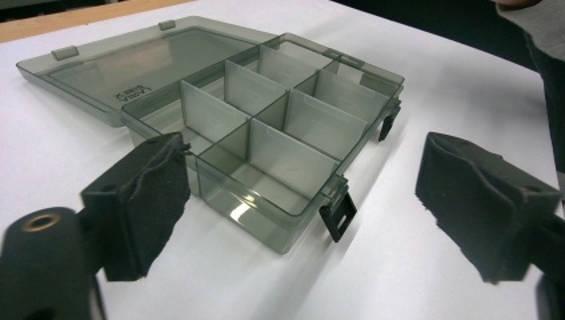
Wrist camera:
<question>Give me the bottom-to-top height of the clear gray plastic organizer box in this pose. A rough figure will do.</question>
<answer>About 44 millimetres</answer>
